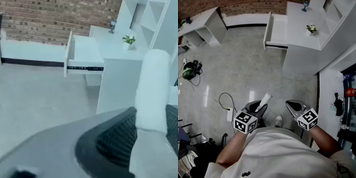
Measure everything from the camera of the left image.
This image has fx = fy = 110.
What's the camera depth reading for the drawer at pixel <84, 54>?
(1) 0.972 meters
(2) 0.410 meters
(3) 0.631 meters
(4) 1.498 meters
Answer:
1
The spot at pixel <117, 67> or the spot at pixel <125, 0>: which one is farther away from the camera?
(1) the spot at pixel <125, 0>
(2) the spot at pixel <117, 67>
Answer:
1
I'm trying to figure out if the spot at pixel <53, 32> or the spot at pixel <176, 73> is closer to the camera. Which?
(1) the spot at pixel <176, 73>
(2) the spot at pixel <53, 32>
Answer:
1
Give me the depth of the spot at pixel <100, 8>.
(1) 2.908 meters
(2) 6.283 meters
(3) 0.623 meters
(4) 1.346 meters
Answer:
4
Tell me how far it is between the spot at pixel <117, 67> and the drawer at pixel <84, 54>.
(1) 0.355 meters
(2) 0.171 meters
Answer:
1
